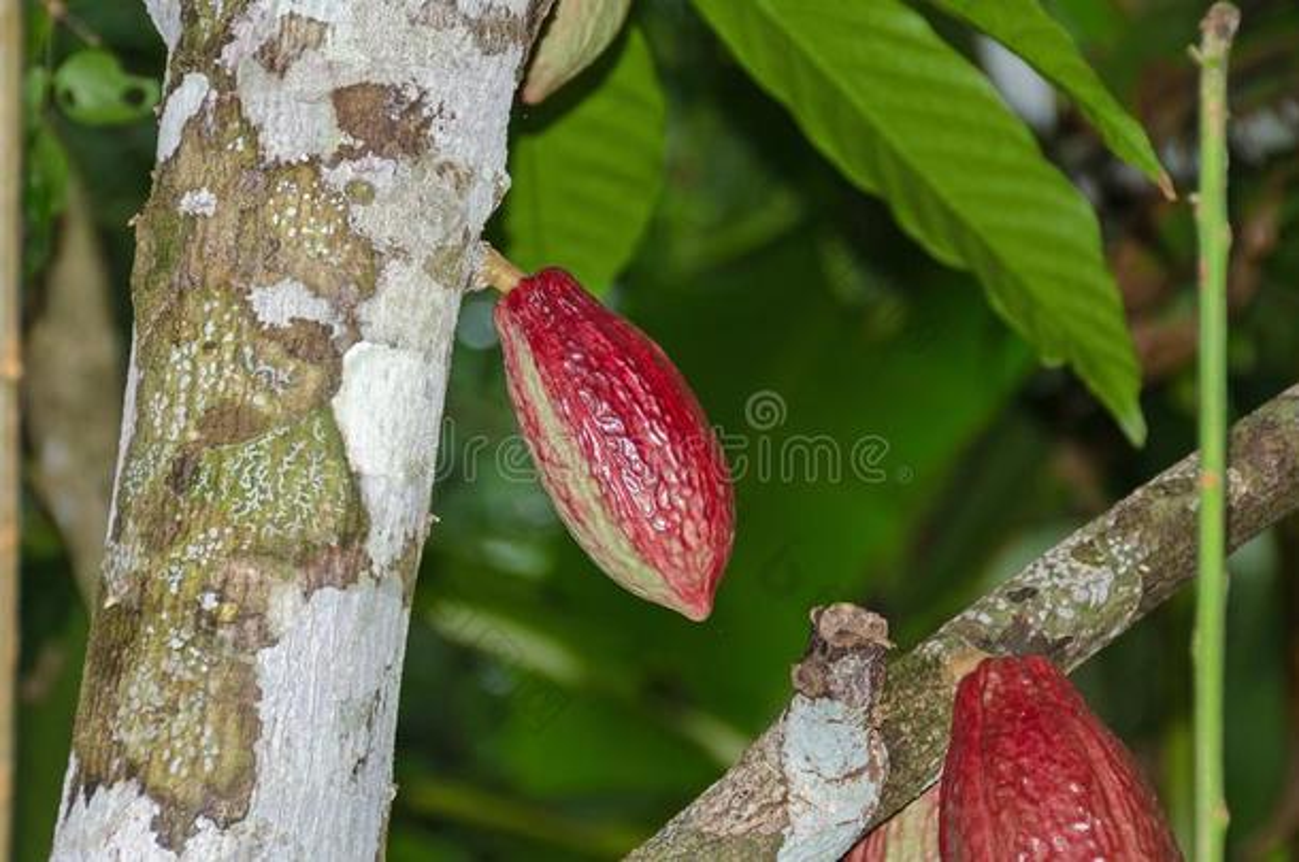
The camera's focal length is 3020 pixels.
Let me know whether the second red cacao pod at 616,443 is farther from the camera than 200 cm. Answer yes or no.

No.

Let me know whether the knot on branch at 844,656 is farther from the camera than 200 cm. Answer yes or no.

No.

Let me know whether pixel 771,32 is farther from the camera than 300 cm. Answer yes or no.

No.

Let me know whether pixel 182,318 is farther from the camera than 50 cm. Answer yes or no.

Yes.

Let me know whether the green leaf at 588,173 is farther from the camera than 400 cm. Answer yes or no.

No.

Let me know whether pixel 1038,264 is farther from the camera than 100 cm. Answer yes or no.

Yes.

